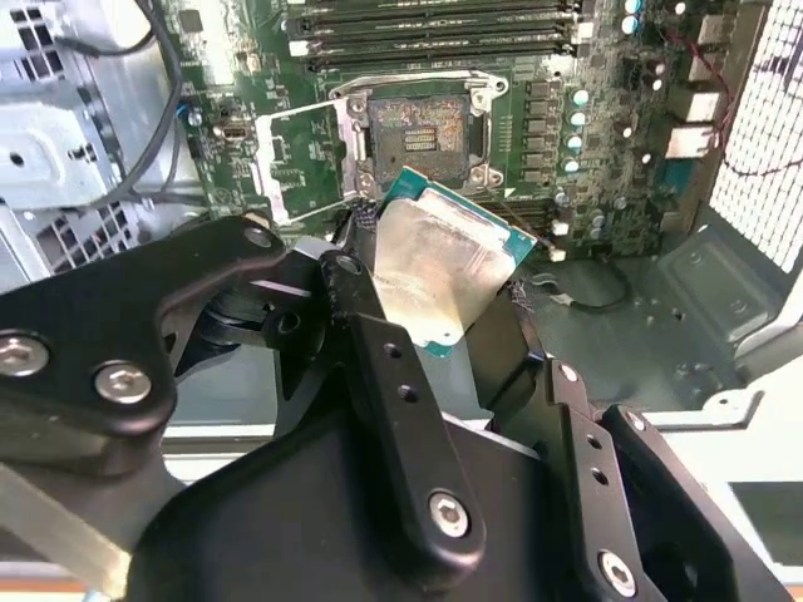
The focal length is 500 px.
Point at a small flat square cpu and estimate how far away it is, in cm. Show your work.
Pixel: (439, 269)
Endpoints: (376, 234), (491, 299)
Size in the image = √((491 - 376)² + (299 - 234)²) = 132 px
True size ≈ 4.0 cm
Depth = focal length × true size / size in the image = 500 × 4.0 / 132 = 15.2 cm
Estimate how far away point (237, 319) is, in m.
0.10
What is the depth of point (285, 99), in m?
0.29
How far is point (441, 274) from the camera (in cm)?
14.6
